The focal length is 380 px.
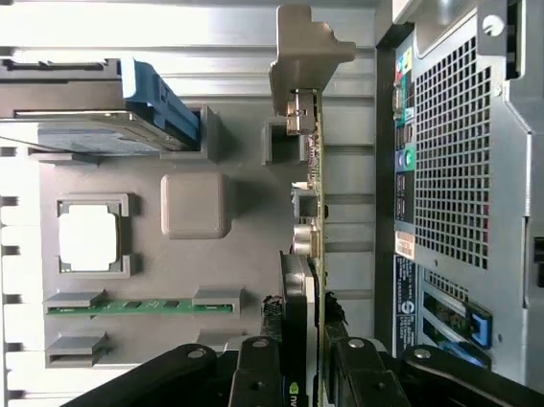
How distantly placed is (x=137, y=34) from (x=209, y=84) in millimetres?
71

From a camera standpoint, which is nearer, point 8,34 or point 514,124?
point 514,124

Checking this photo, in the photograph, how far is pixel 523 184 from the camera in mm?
142

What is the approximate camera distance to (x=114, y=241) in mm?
289

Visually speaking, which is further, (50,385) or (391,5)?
(50,385)

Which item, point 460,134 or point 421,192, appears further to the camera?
point 421,192

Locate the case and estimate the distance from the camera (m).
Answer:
[475, 158], 0.177 m

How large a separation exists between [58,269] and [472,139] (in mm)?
295

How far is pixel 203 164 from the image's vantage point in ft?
0.978

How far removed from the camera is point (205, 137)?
0.263 metres

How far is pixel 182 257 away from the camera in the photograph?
30.5 cm

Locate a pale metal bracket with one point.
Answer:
[303, 49]

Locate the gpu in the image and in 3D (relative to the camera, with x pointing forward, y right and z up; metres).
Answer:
(313, 207), at (0.145, 0.016, -0.001)

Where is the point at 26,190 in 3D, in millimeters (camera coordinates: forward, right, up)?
(308, -198, 11)

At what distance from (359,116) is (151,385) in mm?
267

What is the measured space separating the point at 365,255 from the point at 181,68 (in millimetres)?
213

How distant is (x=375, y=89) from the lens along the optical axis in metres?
0.292

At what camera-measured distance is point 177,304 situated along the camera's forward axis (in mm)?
292

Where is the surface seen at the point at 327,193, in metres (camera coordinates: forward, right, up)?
(0.310, 0.046, 0.008)

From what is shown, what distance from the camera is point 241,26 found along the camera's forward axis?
304 millimetres
